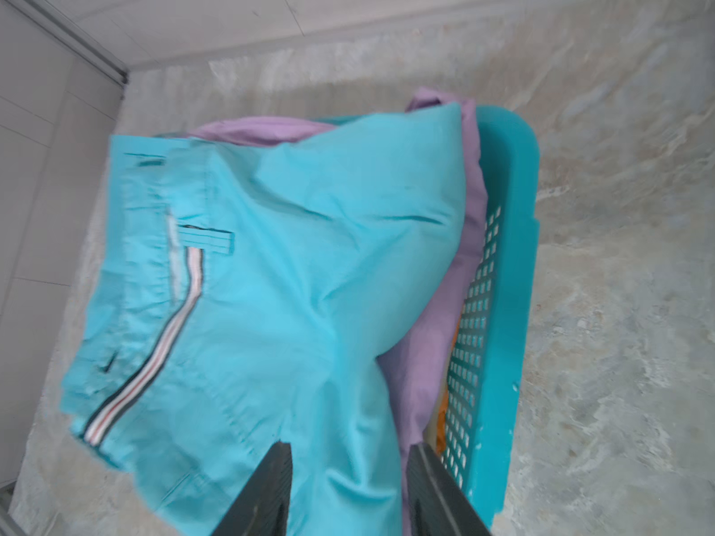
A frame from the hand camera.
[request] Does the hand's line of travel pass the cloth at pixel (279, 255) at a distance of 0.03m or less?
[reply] No
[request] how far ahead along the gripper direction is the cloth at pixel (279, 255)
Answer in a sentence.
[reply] In the pointing direction, the distance still to close between the jaws and the cloth at pixel (279, 255) is 105mm.
